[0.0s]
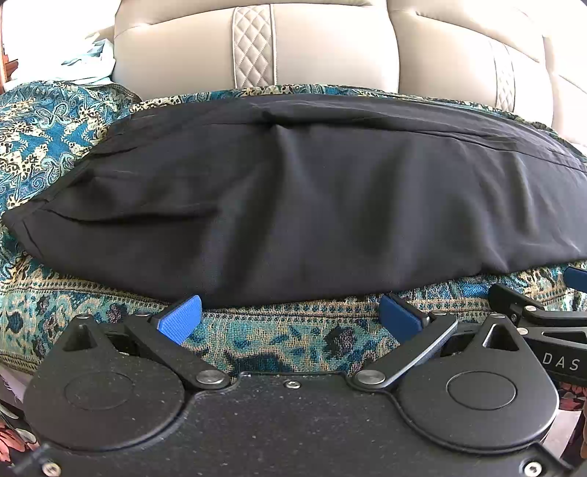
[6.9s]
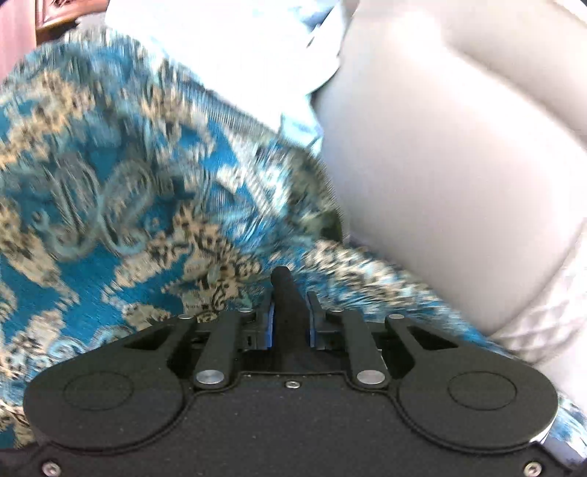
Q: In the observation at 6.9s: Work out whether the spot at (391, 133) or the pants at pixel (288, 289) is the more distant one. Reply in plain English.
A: That would be the spot at (391, 133).
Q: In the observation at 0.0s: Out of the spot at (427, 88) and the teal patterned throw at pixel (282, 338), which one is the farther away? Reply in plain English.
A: My answer is the spot at (427, 88).
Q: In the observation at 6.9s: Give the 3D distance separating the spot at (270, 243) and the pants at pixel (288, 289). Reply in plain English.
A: I get 3.4 inches.
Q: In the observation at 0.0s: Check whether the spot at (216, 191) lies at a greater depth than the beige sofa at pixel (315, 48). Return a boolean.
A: false
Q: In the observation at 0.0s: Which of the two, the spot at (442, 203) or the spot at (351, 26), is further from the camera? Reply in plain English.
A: I'd go with the spot at (351, 26).
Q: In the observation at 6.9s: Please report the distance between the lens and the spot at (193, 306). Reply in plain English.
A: It's roughly 7.8 inches from the lens.
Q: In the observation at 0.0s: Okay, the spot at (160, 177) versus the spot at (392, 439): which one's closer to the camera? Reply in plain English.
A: The spot at (392, 439) is nearer the lens.
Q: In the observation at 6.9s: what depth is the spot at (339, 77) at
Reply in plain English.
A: It's roughly 10.0 inches from the lens.
